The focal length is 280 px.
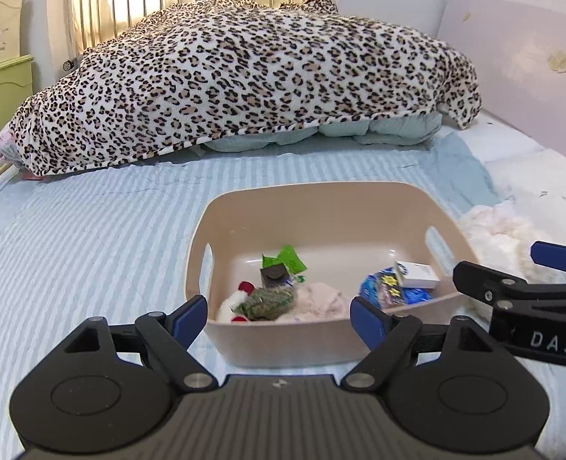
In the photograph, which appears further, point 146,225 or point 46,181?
point 46,181

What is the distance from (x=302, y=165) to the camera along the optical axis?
2.043ft

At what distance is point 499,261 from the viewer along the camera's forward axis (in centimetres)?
26.3

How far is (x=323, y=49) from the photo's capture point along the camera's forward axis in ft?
1.75

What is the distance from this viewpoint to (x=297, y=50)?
0.53m

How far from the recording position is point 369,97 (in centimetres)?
59.5

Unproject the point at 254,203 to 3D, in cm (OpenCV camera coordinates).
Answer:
(-3.8, -3.5, 36.7)

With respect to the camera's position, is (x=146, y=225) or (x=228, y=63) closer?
(x=146, y=225)

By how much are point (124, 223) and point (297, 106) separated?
0.45 meters

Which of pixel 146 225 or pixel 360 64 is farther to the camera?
pixel 360 64

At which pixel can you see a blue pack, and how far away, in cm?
(370, 289), 32.5 cm

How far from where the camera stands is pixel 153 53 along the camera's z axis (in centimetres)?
53.1

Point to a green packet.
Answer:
(287, 257)

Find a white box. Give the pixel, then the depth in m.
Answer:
(417, 274), 0.295 m

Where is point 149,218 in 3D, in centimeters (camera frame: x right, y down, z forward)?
(-24.9, -2.2, 47.3)

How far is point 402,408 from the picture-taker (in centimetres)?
4.6

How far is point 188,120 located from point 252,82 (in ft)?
0.56

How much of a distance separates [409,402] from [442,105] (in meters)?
0.87

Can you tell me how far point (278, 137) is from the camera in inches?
26.81

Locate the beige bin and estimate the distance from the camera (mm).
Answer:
[318, 194], 369 mm

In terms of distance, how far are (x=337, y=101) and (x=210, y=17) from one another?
0.42 metres
